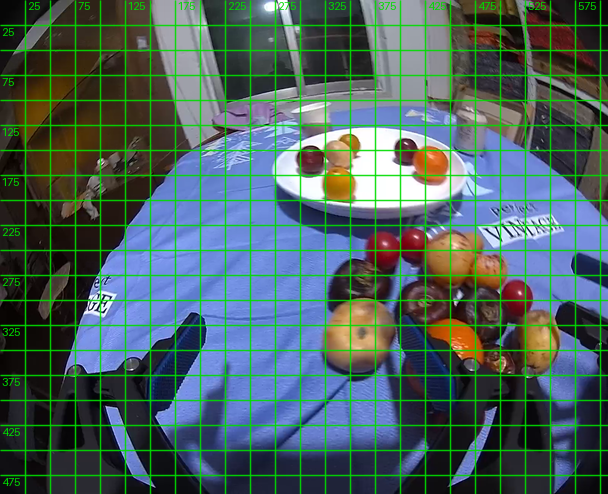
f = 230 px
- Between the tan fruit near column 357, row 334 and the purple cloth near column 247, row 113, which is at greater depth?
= purple cloth
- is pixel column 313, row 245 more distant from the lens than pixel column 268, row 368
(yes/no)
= yes
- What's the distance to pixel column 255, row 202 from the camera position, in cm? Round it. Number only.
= 30
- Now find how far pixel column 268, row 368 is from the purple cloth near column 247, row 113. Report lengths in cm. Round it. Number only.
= 123
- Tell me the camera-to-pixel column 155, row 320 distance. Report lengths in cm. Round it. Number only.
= 18
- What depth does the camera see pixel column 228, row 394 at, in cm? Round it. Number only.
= 13
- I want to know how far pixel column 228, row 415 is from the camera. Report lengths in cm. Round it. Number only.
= 12
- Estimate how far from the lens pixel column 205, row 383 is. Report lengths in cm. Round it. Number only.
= 14
